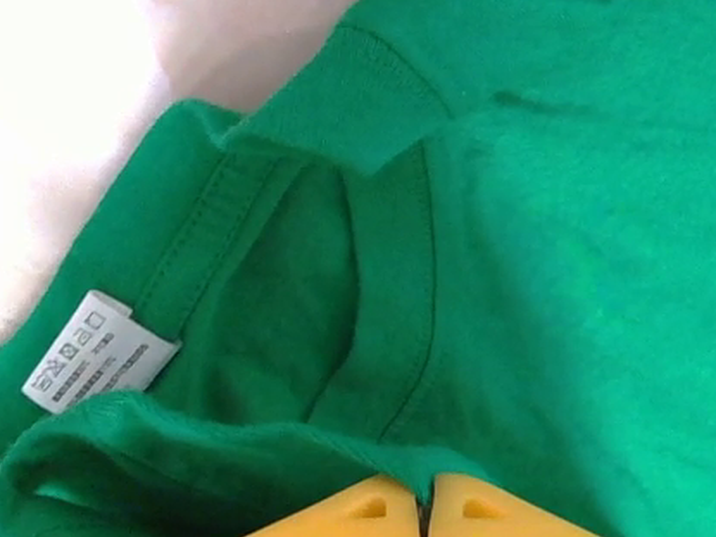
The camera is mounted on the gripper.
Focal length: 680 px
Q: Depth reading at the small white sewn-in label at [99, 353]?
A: 146 millimeters
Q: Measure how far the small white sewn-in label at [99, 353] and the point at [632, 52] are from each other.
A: 144 millimeters
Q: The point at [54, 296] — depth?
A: 145 millimeters
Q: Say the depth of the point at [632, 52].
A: 166 millimeters
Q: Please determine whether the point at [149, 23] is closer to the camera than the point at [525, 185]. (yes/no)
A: yes
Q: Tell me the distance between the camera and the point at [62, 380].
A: 149 millimeters
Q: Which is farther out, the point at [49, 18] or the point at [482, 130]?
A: the point at [482, 130]
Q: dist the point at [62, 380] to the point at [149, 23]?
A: 77 millimeters
